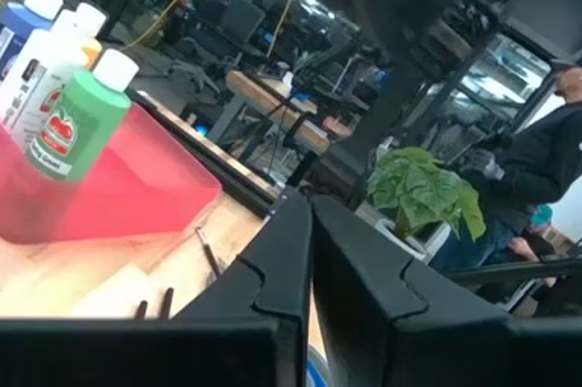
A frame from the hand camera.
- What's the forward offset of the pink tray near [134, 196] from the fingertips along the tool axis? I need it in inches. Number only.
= 12.0
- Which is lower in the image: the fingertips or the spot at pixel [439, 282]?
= The spot at pixel [439, 282]
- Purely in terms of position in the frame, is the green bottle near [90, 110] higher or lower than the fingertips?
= Higher
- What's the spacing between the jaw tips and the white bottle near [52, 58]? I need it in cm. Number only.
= 34.5
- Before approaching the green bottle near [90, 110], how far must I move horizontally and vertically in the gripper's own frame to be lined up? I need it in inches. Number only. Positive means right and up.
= [-5.7, -2.2]
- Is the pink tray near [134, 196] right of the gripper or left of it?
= left
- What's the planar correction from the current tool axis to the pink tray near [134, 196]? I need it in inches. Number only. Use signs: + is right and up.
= [-5.4, -6.1]
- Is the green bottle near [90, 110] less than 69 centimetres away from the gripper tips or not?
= Yes
